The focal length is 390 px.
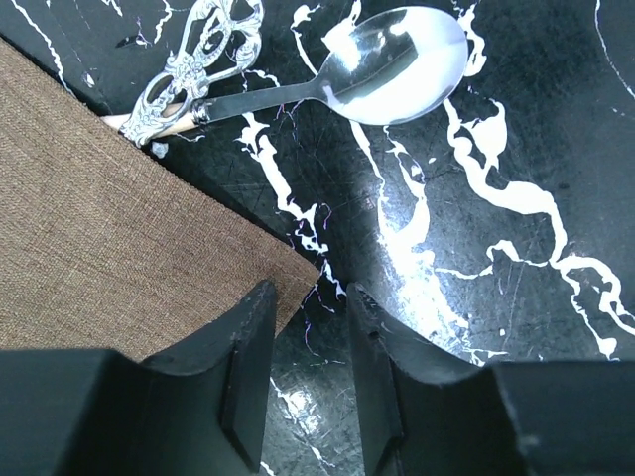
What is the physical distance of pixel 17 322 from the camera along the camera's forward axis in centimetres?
15.3

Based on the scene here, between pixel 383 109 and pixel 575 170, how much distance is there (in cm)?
7.7

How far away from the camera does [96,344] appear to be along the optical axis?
0.513 feet

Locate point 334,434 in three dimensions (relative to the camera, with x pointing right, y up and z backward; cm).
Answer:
(0.7, -8.1, -16.2)

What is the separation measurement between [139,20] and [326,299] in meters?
0.125

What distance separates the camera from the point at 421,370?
2.89 inches

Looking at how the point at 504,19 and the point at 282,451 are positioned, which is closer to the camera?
the point at 504,19

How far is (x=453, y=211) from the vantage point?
14.8 cm

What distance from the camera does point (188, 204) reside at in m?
0.145

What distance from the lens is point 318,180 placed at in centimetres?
14.7

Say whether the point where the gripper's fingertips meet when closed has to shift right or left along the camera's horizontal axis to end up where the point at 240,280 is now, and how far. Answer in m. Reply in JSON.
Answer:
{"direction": "left", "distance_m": 0.029}

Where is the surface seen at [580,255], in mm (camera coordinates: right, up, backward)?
(102, -5, -149)

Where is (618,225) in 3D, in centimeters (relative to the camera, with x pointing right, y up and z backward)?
(11.6, 0.6, -14.7)

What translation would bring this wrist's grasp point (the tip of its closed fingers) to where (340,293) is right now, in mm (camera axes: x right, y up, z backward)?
(11, -1, -4)

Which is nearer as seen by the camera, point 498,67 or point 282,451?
point 498,67

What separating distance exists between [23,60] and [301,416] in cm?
17.2

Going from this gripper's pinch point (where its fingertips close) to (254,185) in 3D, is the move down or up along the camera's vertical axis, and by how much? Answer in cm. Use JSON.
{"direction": "up", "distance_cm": 4.1}

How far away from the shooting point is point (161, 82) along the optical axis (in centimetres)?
13.3

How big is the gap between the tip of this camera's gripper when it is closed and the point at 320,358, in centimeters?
2.9

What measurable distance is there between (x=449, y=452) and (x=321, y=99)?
0.125m

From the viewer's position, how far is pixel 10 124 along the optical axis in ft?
0.462

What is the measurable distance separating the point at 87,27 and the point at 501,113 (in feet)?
0.510

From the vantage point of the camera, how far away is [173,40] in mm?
140

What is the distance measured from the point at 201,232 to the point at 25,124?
2.96 inches
